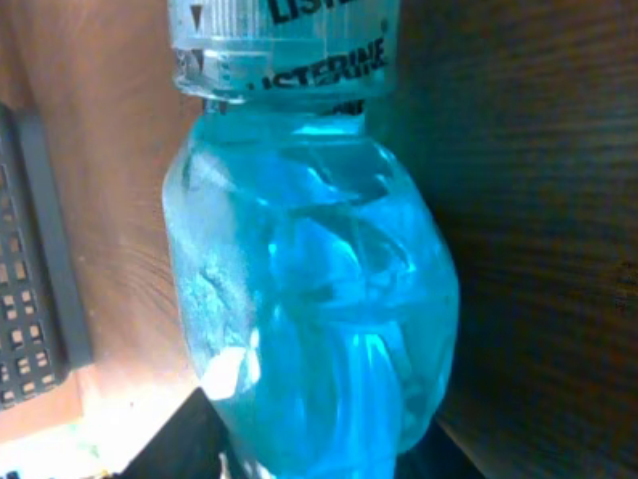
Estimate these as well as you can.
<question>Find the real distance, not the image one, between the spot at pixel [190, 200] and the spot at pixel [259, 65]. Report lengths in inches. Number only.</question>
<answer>0.8</answer>
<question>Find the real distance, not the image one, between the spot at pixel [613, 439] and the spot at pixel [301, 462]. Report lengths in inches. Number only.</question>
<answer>1.7</answer>
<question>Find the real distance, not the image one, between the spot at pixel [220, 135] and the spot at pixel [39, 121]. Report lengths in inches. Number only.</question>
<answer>24.0</answer>
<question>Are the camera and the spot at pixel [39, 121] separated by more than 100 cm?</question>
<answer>Nope.</answer>
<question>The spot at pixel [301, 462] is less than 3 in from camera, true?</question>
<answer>Yep.</answer>
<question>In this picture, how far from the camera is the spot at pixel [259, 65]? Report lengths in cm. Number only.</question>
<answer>6.5</answer>
